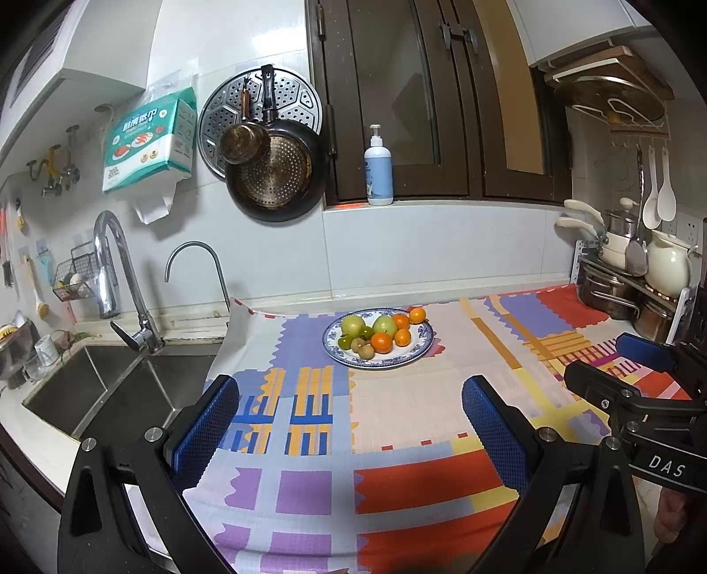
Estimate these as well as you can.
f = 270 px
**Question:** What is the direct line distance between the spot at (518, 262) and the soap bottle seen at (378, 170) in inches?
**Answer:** The distance is about 17.0 in.

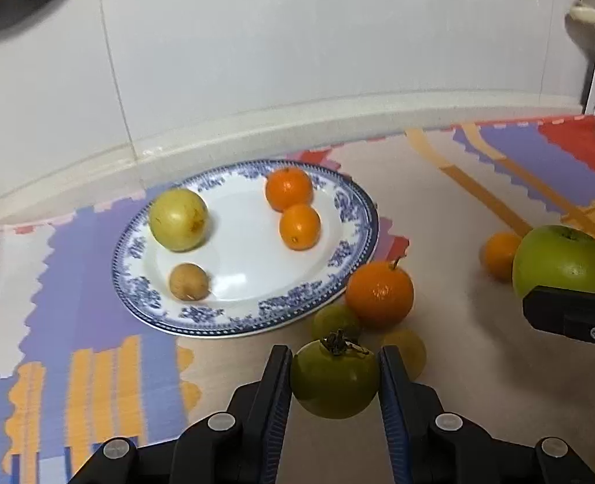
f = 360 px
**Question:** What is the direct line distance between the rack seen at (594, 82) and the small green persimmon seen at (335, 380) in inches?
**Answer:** The distance is about 26.2 in.

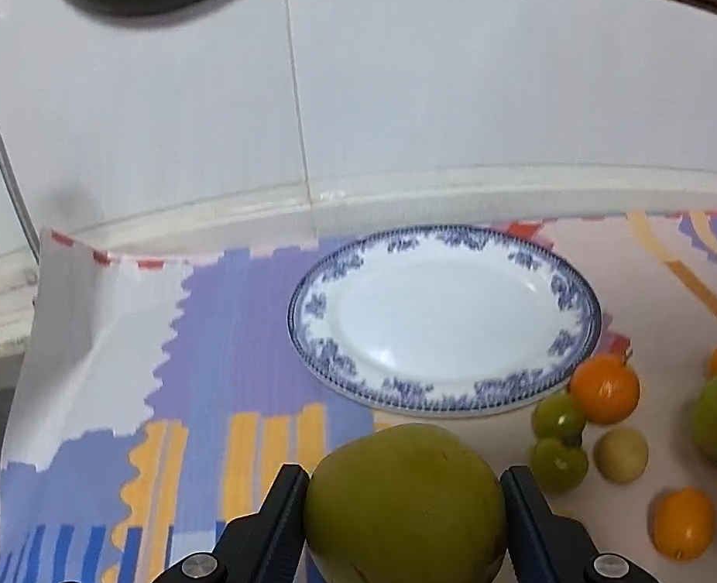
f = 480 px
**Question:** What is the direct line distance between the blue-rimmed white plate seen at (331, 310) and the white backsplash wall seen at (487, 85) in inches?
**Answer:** The distance is about 9.2 in.

